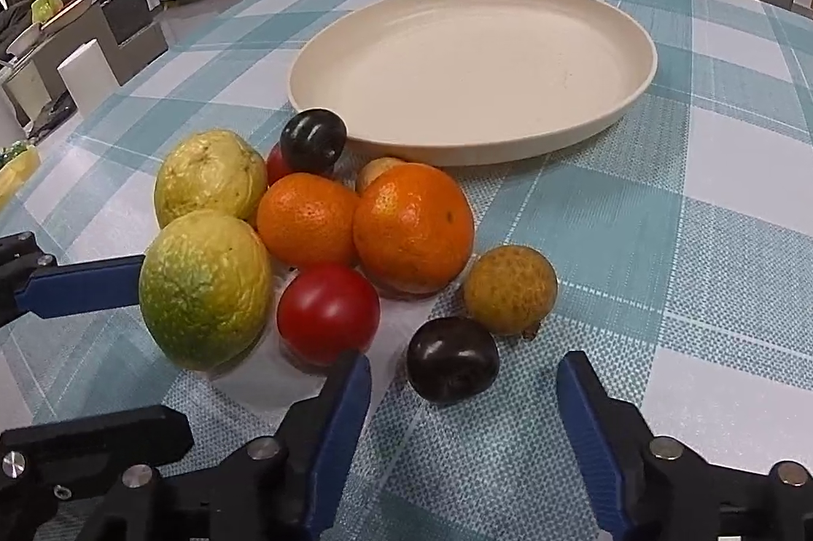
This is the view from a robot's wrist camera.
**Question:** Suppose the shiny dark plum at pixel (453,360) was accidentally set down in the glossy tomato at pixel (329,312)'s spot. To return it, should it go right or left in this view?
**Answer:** right

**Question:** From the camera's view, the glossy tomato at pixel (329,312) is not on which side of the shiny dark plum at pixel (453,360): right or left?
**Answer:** right

